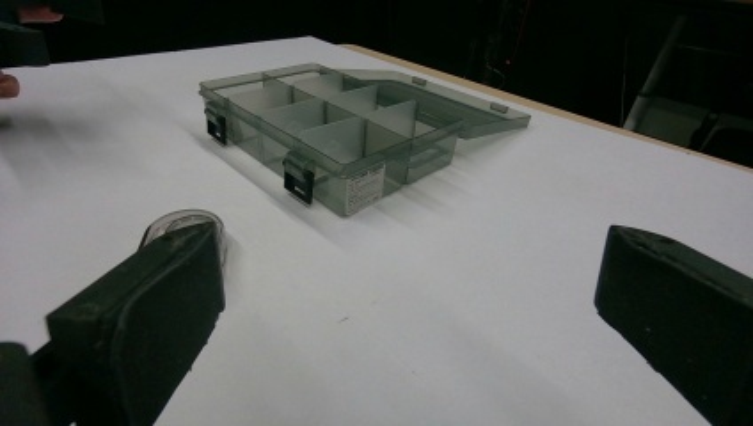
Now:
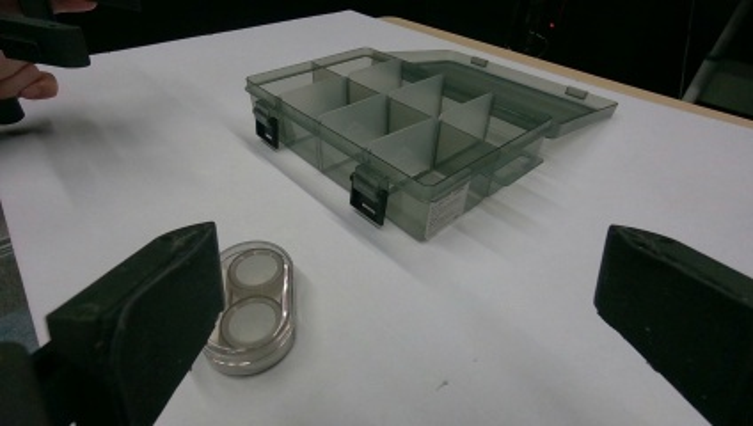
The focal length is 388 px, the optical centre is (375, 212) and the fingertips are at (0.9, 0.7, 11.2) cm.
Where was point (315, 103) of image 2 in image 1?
[261, 106]
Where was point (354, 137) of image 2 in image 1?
[289, 129]
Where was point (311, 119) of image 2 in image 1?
[253, 116]
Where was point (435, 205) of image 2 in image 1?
[353, 182]
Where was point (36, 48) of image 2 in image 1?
[1, 48]
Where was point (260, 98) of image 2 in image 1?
[211, 100]
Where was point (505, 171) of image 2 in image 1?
[416, 159]
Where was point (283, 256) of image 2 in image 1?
[215, 221]
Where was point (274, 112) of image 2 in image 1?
[222, 111]
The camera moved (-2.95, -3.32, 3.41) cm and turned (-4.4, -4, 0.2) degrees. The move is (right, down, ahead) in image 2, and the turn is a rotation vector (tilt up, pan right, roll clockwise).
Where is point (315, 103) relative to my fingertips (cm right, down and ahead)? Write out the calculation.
In image 1: (261, 106)
Lens distortion: small
Corrected for the turn = (261, 106) rotated by (4.4, 4, -0.2) degrees = (287, 76)
Parallax in x = 287 - 315 = -28 px
Pixels from centre = 287 - 375 = -88 px
Depth = (focal length * move right - pixels from centre * move ahead) / parallax = (388 * (-2.95) - (-88) * 3.41) / (-28) = (-1144.6 - (-300.08)) / (-28) = -844.52 / (-28) = 30.2 cm
Right of the camera = (x - centre x) * depth / focal length = (315 - 375) * 30.2 / 388 = -4.7 cm
Down from the camera = (y - centre y) * depth / focal length = (103 - 212) * 30.2 / 388 = -8.5 cm
From the fingertips = (right, down, depth) - fingertips = (-4.7, -8.5, 30.2) - (0.9, 0.7, 11.2) = (-5.6, -9.2, 19.0) cm
If I closed now, would that point be between the fingertips? no
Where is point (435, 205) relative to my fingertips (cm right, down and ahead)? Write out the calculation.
In image 1: (353, 182)
Lens distortion: small
Corrected for the turn = (353, 182) rotated by (4.4, 4, -0.2) degrees = (380, 152)
Parallax in x = 380 - 435 = -55 px
Pixels from centre = 380 - 375 = 5 px
Depth = (focal length * move right - pixels from centre * move ahead) / parallax = (388 * (-2.95) - 5 * 3.41) / (-55) = (-1144.6 - 17.05) / (-55) = -1161.65 / (-55) = 21.1 cm
Right of the camera = (x - centre x) * depth / focal length = (435 - 375) * 21.1 / 388 = 3.3 cm
Down from the camera = (y - centre y) * depth / focal length = (205 - 212) * 21.1 / 388 = -0.4 cm
From the fingertips = (right, down, depth) - fingertips = (3.3, -0.4, 21.1) - (0.9, 0.7, 11.2) = (2.4, -1.1, 9.9) cm
If I closed now, would that point be between the fingertips? no
